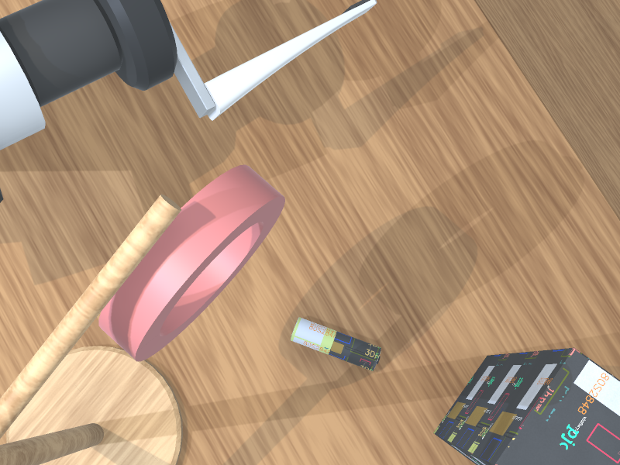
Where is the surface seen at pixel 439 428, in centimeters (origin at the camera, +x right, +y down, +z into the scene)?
(9.4, 14.1, 62.9)

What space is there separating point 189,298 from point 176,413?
19.0 cm

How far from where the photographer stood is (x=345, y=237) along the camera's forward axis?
0.67 meters

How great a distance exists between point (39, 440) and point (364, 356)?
0.785 ft

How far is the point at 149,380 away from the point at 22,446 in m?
0.18

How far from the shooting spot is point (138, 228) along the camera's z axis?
0.37m

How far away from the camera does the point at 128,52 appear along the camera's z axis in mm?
458

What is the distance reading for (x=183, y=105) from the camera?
2.235 ft

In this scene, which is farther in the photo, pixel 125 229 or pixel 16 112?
pixel 125 229

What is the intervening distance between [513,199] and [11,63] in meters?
0.39

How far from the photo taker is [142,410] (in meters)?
0.63

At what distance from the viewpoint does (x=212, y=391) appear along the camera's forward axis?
64.7 cm

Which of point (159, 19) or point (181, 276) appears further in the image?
point (159, 19)

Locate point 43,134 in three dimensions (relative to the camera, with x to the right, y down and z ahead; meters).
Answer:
(-0.207, -0.076, 0.678)

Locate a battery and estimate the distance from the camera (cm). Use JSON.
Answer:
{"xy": [335, 344], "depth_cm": 63.4}

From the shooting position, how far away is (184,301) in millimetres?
469

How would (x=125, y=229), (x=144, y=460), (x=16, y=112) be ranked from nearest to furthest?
(x=16, y=112) < (x=144, y=460) < (x=125, y=229)

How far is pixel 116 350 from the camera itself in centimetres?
63.9
